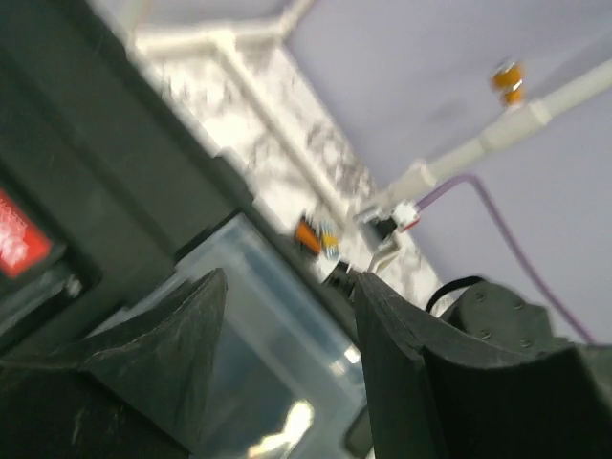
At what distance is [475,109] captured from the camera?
62.9 centimetres

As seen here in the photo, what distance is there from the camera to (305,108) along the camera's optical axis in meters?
0.712

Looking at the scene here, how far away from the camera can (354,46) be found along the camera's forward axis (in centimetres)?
69.3

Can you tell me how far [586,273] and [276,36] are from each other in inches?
28.28

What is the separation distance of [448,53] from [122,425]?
2.281ft

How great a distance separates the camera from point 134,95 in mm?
162

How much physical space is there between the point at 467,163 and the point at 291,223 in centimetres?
25.7

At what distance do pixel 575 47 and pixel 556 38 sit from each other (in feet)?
0.093

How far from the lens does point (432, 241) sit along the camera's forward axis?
0.767 m

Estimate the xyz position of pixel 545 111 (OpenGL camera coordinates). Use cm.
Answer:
(27.1, 14.0, -42.4)

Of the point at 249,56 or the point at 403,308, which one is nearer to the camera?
the point at 403,308

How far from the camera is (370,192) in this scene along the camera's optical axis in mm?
742

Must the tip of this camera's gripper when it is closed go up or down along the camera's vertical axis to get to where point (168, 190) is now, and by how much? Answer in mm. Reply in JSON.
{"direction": "up", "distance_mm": 37}

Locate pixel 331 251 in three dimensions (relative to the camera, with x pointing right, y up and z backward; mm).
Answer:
(36, -26, -586)

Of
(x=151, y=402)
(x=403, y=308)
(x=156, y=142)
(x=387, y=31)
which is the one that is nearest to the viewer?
(x=151, y=402)

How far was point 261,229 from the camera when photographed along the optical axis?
168 mm

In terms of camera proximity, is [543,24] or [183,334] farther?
[543,24]

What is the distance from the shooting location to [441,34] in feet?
2.001

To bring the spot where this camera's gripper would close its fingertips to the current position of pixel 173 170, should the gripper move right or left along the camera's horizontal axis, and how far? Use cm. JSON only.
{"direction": "left", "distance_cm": 5.3}

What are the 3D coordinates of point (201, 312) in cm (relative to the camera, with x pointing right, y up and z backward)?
(-3.2, -2.4, -11.3)

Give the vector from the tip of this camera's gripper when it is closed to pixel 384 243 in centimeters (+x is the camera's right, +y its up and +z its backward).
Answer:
(6.9, 1.1, -15.7)

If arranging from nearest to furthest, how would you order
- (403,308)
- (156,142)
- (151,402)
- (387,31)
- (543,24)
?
1. (151,402)
2. (403,308)
3. (156,142)
4. (543,24)
5. (387,31)

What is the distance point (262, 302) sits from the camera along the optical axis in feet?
0.545

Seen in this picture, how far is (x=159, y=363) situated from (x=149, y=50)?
528 millimetres

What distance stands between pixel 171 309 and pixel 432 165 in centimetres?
48.3

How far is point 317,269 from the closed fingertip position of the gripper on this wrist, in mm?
407

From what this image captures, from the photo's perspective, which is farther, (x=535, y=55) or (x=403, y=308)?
(x=535, y=55)
